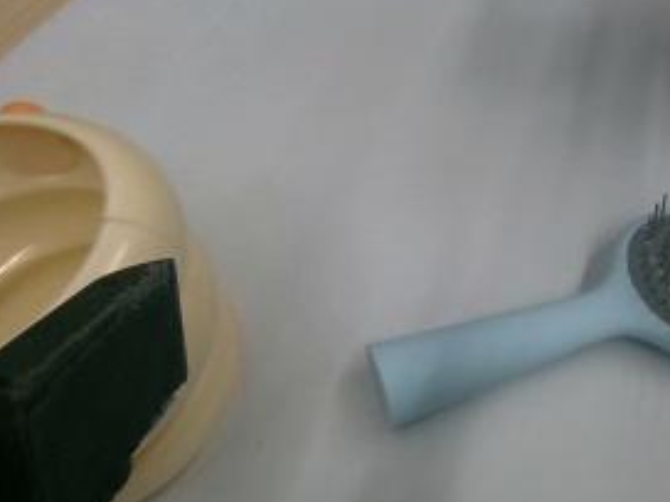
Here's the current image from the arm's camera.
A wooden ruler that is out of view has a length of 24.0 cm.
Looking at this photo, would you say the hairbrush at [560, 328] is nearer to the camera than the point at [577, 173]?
yes
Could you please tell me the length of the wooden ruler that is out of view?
The wooden ruler is 24.0 cm long.
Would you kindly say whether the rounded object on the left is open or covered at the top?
It is open, with its hollow inside visible.
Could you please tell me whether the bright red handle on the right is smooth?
The handle does look smooth, but it is light blue rather than bright red.
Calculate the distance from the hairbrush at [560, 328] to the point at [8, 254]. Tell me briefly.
About 19.5cm.
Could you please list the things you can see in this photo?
I can see a hairbrush and a rounded, hollow plastic object on a pale surface, with a dark gripper finger at the edge.
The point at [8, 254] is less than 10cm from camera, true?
no
